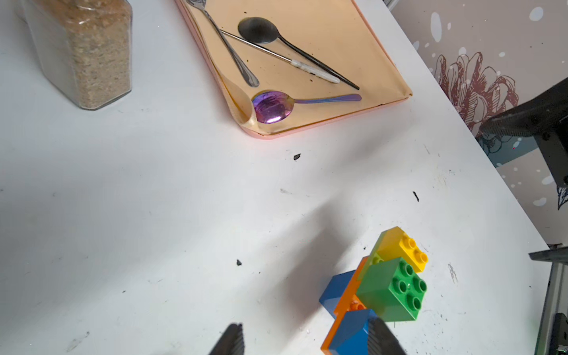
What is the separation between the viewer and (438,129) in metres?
0.533

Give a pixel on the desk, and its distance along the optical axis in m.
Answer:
(109, 215), 0.220 m

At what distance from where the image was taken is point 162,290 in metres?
0.215

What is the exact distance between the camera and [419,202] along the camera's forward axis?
0.406 meters

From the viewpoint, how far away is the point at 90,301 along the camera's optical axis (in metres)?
0.195

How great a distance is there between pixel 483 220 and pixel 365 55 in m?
0.361

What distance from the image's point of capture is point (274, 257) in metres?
0.265

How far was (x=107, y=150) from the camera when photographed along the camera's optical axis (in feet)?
0.787

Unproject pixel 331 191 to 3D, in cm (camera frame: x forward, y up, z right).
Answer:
(33.4, -1.7, 6.1)

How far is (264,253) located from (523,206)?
72.5cm

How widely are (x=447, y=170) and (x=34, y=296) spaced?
564 millimetres

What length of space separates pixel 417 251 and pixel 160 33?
13.52 inches

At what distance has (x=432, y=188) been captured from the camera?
0.437m

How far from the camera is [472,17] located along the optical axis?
1.960 ft

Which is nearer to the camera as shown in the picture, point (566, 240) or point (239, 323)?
point (239, 323)

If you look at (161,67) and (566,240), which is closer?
(161,67)

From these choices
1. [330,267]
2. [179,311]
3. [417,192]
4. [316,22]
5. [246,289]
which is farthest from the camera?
[316,22]

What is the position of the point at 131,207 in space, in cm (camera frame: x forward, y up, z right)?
(22.9, -2.3, -12.4)
